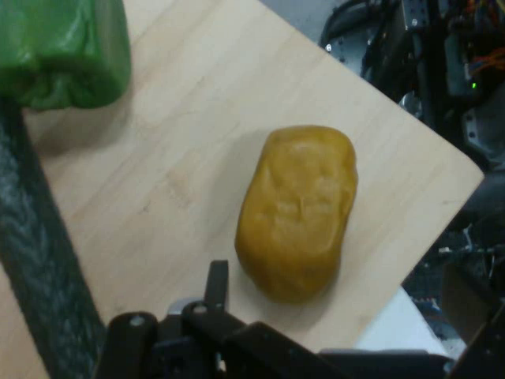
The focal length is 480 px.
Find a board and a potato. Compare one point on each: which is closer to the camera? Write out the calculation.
Board: at (150, 171), depth ≈ 28.4 cm
Potato: at (298, 200), depth ≈ 22.9 cm
Comparison: 22.9 < 28.4
Closer to the camera: potato
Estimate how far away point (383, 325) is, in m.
0.27
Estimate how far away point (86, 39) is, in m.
0.24
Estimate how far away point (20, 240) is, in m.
0.24
